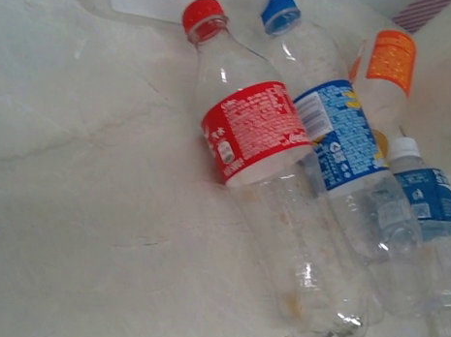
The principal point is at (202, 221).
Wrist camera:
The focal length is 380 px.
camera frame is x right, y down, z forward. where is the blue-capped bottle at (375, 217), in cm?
[12.3, -0.3, 26.9]

